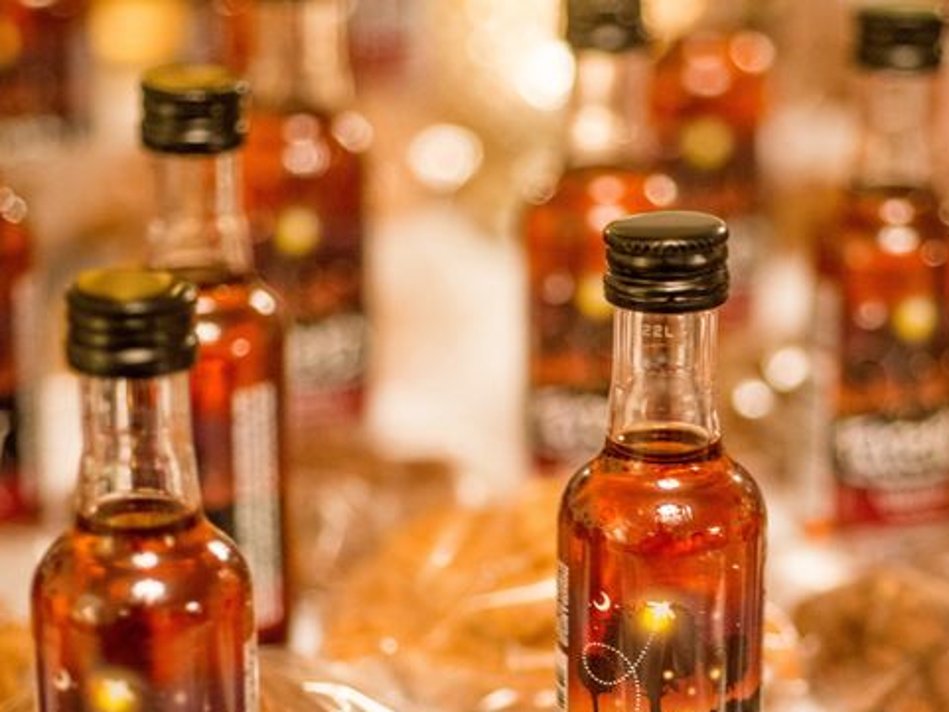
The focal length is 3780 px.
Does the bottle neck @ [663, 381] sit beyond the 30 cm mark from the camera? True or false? True.
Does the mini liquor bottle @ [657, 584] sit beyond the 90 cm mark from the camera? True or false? False.
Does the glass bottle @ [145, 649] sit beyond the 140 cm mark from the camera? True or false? False.
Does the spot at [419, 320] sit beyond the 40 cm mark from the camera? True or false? True.
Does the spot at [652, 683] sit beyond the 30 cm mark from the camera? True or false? True.
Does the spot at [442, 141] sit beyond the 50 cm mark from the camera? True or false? True.
